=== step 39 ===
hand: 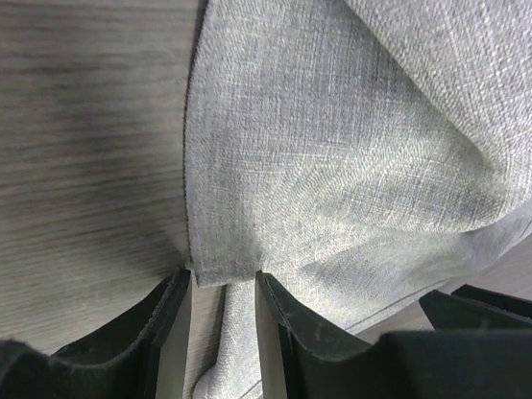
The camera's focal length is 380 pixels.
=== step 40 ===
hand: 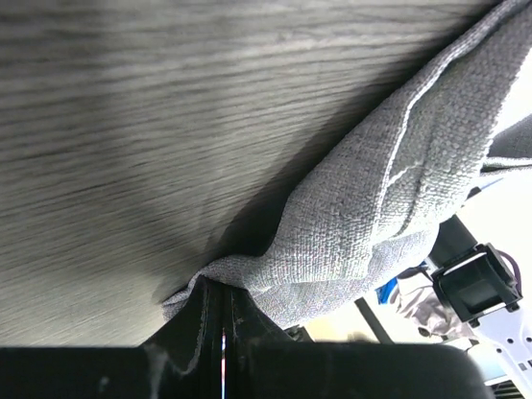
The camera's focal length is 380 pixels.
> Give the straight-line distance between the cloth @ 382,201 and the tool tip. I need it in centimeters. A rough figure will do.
7
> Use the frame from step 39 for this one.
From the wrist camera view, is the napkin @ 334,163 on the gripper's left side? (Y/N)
N
